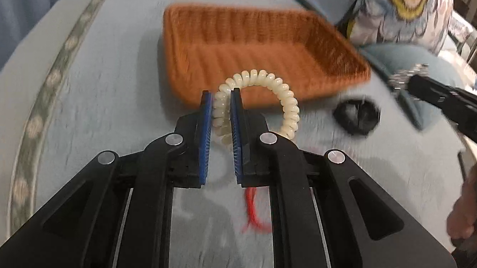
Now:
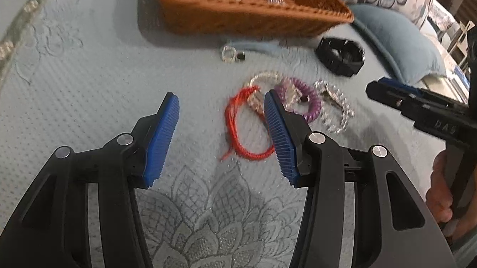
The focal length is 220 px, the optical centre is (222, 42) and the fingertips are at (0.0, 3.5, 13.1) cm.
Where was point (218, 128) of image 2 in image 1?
[238, 206]
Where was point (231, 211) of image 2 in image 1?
out of view
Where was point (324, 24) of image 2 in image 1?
[342, 88]
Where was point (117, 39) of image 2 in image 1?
[142, 122]
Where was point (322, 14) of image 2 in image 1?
[340, 82]
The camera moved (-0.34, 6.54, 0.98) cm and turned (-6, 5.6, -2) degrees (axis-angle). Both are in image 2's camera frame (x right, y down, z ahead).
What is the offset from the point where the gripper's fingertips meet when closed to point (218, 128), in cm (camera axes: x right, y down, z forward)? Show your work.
Same point in image 1: (238, 206)
Lens distortion: too large to triangulate
Depth by eye ≈ 16.8 cm
Right of the camera ≈ -0.3 cm
Down from the camera ≈ 7.0 cm
Offset = (right, down, depth) - fingertips = (-0.3, 7.0, 16.8) - (0.0, 3.5, 13.1) = (-0.3, 3.5, 3.7) cm
Is that point where the fingertips would close? no
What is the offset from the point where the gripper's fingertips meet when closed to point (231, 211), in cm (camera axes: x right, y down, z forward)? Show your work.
Same point in image 1: out of view, so can't triangulate
Depth by eye ≈ 11.8 cm
Right of the camera ≈ 0.6 cm
Down from the camera ≈ 11.6 cm
Offset = (right, down, depth) - fingertips = (0.6, 11.6, 11.8) - (0.0, 3.5, 13.1) = (0.6, 8.1, -1.3) cm
Is that point where the fingertips would close? no
